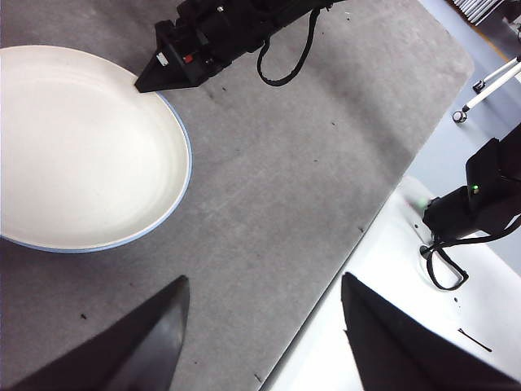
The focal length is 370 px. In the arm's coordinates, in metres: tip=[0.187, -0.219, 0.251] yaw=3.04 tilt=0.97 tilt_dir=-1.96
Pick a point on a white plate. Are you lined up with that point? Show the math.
White plate: pixel (96, 154)
Going straight down, the gripper lands at: (161, 370)
Offset right in the image ≈ -0.089 m
Offset up in the image ≈ 0.170 m
Image right, in the arm's axes = (cos(yaw), sin(yaw)) = (cos(3.04), sin(3.04)) = (-0.995, 0.101)
Image up, in the arm's axes = (-sin(yaw), cos(yaw)) = (-0.101, -0.995)
Move = offset right · image right + offset up · image up = -0.089 · (-0.995, 0.101) + 0.170 · (-0.101, -0.995) = (0.071, -0.178) m
Goal = tip + move = (0.187, -0.219) + (0.071, -0.178) = (0.258, -0.397) m
Distance to move = √(0.071² + (-0.178)²) = 0.192 m
Lined up (within 0.02 m)? 0.192 ≥ 0.02, so no
